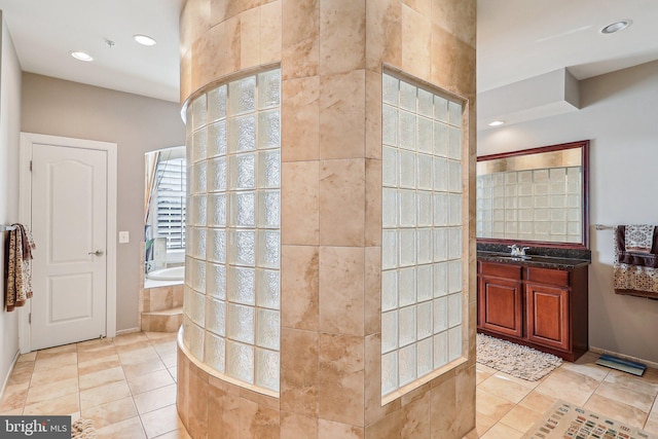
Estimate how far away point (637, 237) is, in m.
2.992
